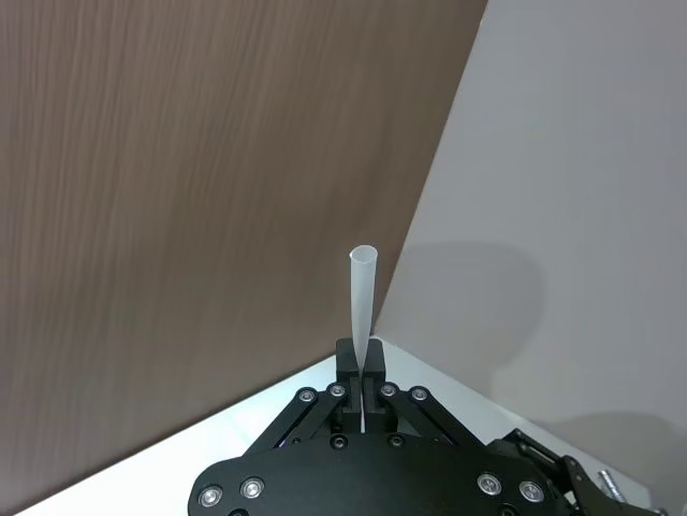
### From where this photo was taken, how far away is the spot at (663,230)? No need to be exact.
About 23 inches.

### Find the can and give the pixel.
This image doesn't seem to have a can in it.

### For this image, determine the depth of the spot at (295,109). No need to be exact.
About 16 inches.

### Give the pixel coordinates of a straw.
(362,302)

